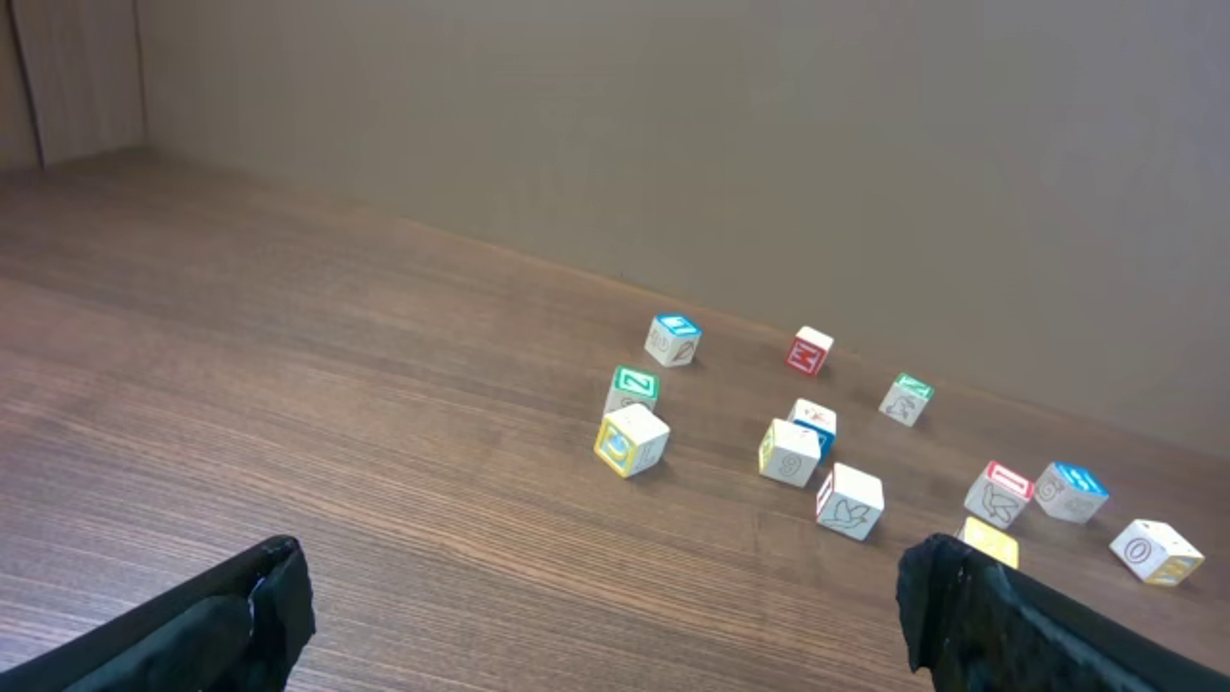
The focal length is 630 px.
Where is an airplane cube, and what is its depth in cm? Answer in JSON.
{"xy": [852, 491], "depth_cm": 37.4}
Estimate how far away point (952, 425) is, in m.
0.546
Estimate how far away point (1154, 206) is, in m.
0.534
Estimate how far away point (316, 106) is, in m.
0.592
